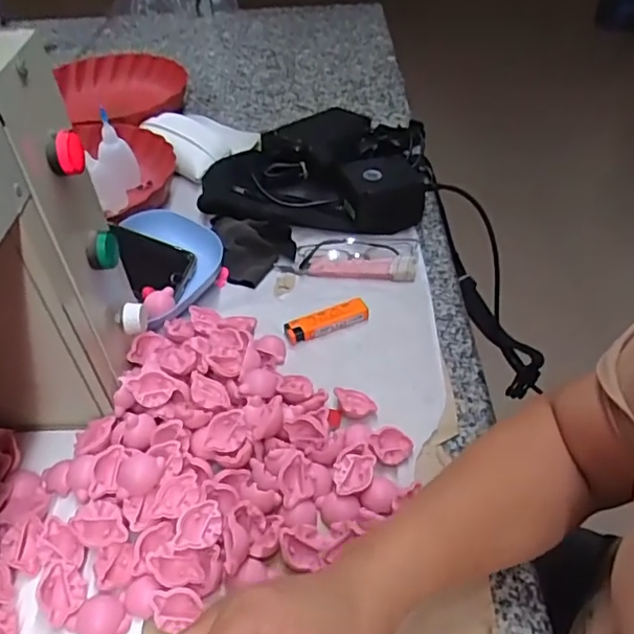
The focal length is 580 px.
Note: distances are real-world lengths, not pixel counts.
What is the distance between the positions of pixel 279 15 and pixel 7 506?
1.205 metres

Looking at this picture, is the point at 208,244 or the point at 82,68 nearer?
the point at 208,244

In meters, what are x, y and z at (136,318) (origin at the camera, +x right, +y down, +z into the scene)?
(-0.144, 0.001, 0.467)

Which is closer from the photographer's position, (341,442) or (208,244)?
(341,442)

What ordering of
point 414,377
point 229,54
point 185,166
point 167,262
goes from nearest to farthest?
point 414,377 → point 167,262 → point 185,166 → point 229,54

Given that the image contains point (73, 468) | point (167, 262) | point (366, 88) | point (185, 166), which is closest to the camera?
point (73, 468)

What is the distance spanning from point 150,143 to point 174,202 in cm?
8.7

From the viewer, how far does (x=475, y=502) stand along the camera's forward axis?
0.338 metres

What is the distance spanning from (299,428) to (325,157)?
0.362 meters

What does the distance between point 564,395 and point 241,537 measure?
236 mm

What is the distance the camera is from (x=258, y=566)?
0.389 meters

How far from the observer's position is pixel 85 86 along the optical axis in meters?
0.996

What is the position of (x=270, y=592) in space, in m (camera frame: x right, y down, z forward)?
(-0.020, 0.117, 0.245)

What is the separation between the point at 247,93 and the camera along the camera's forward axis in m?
0.987

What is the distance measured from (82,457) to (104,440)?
2.0 cm

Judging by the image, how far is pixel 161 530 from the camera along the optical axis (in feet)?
1.294

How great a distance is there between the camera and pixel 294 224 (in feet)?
2.195

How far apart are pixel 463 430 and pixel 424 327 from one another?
0.128m

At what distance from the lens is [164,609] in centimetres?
36.6

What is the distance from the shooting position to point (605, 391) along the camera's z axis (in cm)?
33.1

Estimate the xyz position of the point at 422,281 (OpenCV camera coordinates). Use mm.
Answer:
(109, -36, 602)

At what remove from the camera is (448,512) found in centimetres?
33.6

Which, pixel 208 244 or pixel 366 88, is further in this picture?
pixel 366 88
